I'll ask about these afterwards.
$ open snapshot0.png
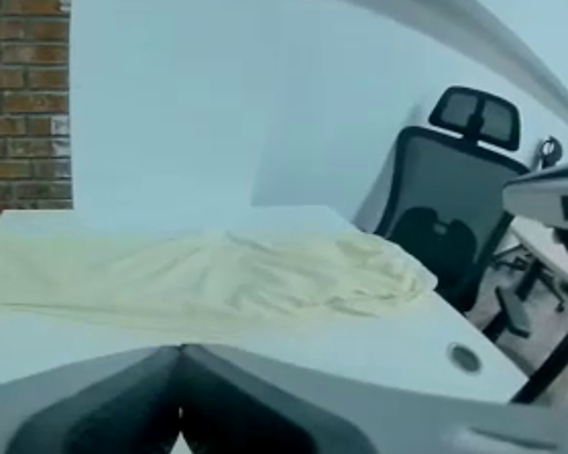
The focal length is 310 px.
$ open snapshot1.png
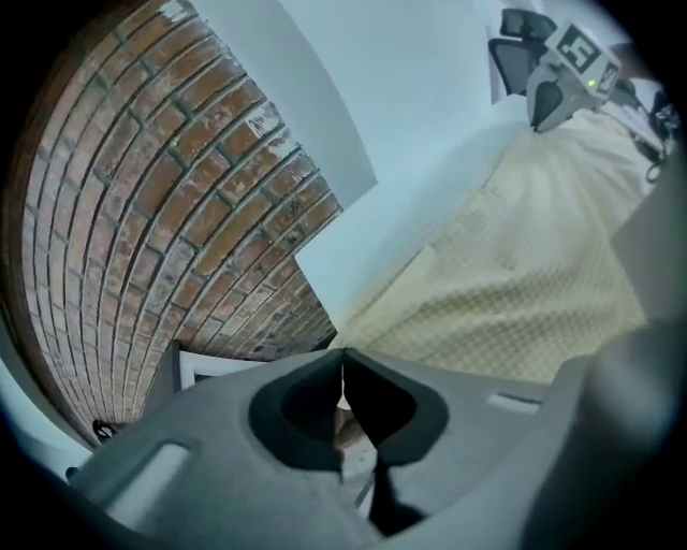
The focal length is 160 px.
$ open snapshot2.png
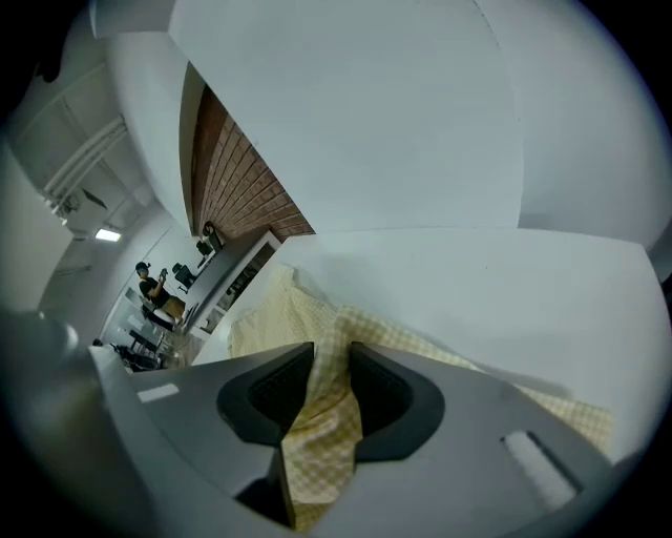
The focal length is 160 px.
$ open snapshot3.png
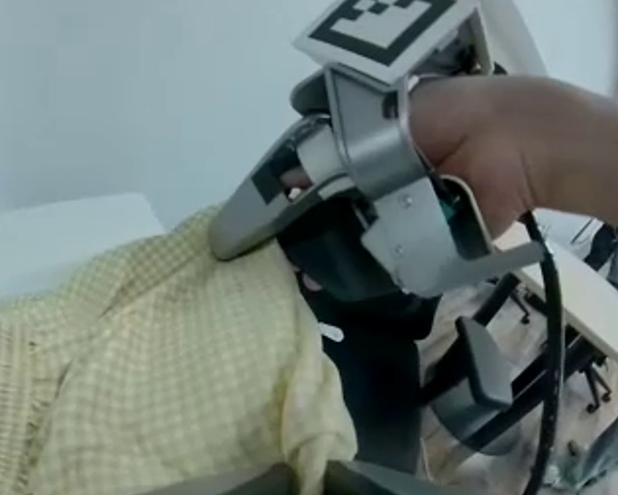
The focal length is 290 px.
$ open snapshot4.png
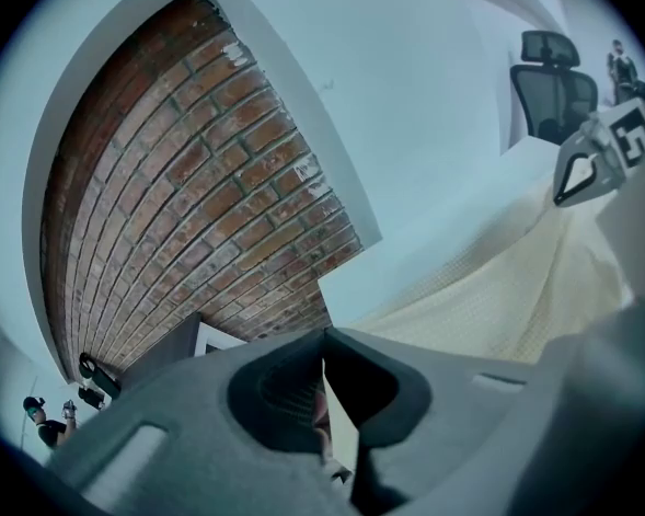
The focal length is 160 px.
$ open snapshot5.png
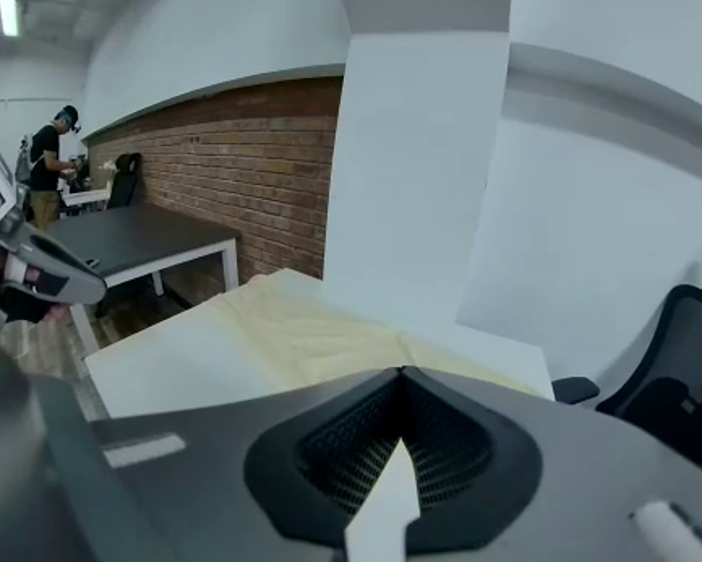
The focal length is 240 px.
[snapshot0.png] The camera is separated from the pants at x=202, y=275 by 46.3 cm.
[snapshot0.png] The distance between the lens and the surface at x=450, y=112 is 116.9 cm.
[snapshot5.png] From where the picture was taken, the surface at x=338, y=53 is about 55.8 cm away.
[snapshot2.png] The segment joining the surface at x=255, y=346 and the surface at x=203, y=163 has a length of 119.6 cm.
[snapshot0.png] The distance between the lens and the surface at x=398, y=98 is 113.2 cm.
